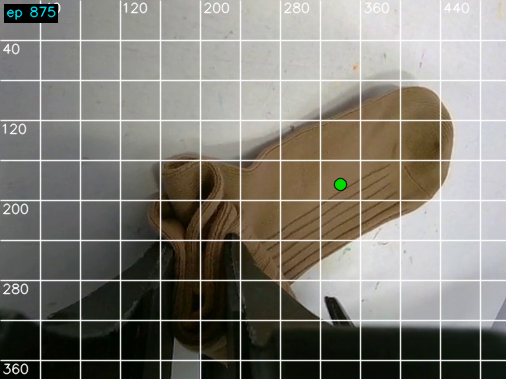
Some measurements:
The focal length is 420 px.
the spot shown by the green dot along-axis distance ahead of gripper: 1.9 inches
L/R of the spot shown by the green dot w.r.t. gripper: Right
